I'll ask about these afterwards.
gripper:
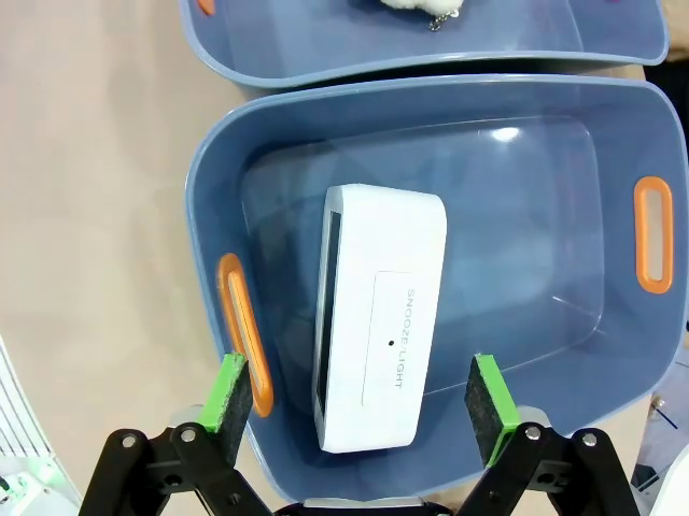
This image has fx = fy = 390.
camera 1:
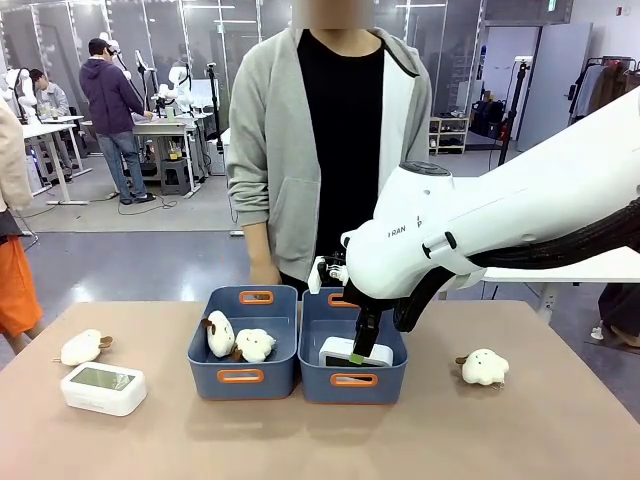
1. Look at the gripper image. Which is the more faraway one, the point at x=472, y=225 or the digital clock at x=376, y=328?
the point at x=472, y=225
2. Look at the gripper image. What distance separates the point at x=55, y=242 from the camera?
about 22.5 cm
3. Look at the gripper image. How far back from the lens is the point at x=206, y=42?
about 14.8 cm
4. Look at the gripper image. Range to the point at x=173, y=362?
about 25.0 cm
